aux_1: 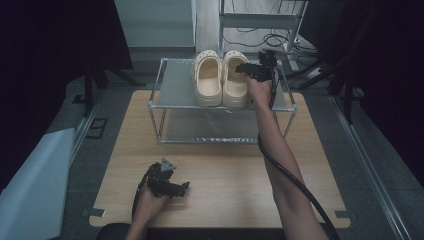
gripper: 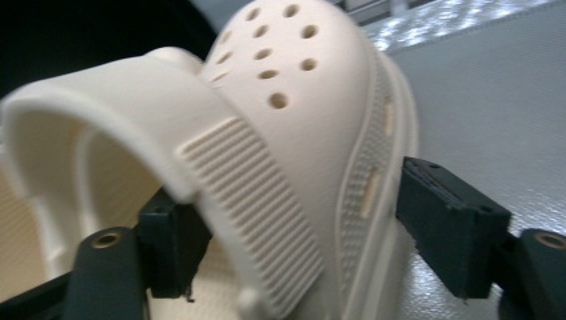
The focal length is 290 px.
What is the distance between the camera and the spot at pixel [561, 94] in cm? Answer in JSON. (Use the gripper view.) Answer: {"value_cm": 12.3}
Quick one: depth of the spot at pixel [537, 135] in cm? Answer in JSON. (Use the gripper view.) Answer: {"value_cm": 11.9}
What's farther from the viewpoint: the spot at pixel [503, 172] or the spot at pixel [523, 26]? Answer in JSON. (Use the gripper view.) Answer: {"value": "spot at pixel [523, 26]"}
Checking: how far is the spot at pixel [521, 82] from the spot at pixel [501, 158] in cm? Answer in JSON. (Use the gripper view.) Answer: {"value_cm": 4.2}
